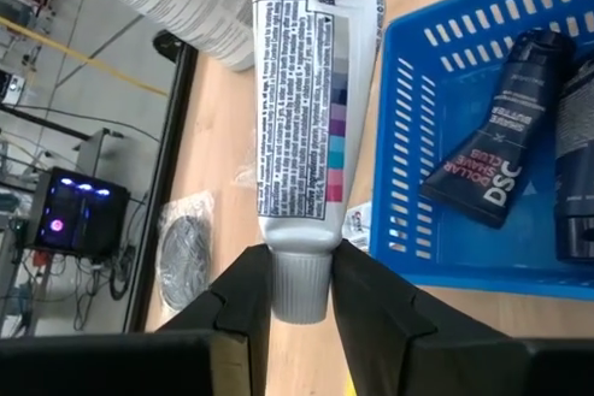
Turning the image 90 degrees counterclockwise, in which half would the blue basket at column 441, row 75 land, top or bottom? -> Top.
Would the NumPy slice img[:, :img.shape[1] // 2] include the part of the blue basket at column 441, row 75? -> No.
